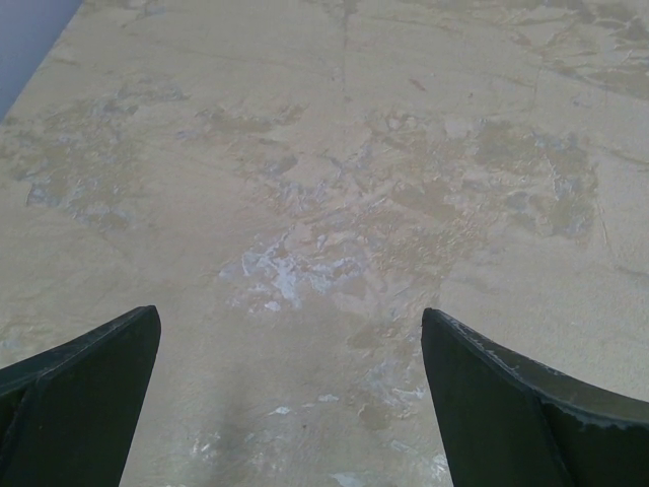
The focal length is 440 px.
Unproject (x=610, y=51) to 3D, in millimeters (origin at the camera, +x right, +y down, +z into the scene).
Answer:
(207, -139, 321)

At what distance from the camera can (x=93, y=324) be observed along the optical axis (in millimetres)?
228

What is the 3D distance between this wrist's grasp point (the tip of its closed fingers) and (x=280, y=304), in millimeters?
86

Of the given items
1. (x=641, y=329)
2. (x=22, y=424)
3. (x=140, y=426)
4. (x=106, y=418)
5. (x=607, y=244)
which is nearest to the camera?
(x=22, y=424)

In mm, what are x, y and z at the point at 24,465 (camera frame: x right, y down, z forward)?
(-54, 40, 76)

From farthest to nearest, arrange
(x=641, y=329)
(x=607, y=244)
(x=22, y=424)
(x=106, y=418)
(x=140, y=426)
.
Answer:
(x=607, y=244) > (x=641, y=329) > (x=140, y=426) > (x=106, y=418) > (x=22, y=424)

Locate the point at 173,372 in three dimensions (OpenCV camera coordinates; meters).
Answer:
(-0.076, 0.065, 0.216)

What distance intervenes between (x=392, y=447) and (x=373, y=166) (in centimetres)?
15.9

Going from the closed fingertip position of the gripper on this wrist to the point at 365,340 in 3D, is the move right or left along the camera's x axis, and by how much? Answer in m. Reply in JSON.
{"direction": "right", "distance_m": 0.033}

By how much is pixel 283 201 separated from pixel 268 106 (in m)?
0.08

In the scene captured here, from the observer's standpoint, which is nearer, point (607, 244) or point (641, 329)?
point (641, 329)

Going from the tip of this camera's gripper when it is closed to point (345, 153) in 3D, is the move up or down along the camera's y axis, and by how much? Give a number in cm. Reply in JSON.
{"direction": "up", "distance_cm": 8.2}

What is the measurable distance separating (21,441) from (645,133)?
1.147 feet

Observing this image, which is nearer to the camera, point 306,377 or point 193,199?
point 306,377

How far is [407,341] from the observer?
0.22 metres

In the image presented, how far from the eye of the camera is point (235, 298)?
23.4cm

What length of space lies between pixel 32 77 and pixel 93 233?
158mm

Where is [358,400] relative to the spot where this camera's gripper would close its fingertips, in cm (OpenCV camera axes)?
(2.8, 5.0, 6.2)

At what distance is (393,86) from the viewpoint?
307mm

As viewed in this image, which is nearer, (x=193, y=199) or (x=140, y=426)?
(x=140, y=426)

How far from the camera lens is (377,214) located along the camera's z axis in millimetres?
258

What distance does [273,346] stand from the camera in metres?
0.22

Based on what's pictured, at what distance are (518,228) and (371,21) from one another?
20.0cm

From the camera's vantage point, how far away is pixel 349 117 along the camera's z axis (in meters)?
0.29

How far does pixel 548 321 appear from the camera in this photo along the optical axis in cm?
22.7

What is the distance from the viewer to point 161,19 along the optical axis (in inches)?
13.63
